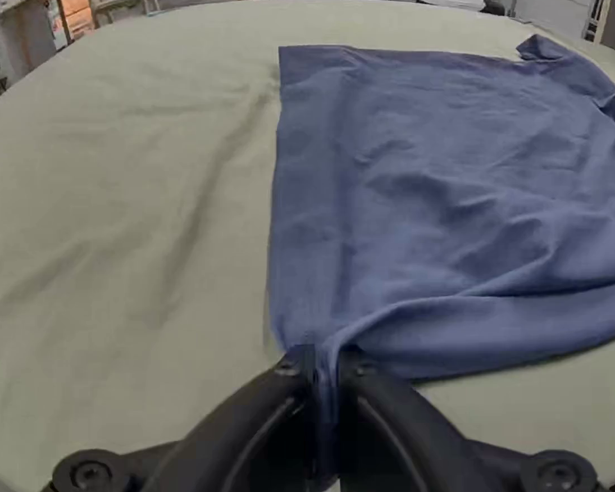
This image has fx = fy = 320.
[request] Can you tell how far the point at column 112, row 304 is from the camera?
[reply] 0.166 m
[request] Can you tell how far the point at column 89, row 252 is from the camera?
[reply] 0.186 m
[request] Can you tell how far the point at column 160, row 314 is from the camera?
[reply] 0.167 m
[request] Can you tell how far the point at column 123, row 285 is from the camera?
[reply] 0.173 m
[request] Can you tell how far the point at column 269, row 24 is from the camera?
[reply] 0.553 m
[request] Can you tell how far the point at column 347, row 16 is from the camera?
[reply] 0.592 m
